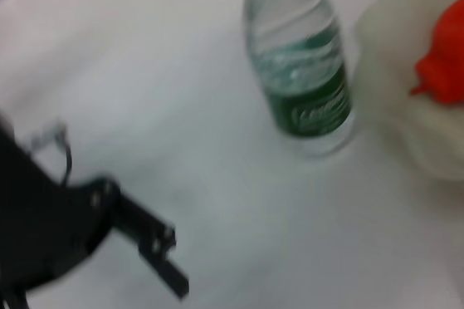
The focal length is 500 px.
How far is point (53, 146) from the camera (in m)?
0.503
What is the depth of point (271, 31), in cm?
29.5
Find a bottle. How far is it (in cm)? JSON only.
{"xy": [301, 71], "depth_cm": 31.3}
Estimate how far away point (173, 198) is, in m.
0.420
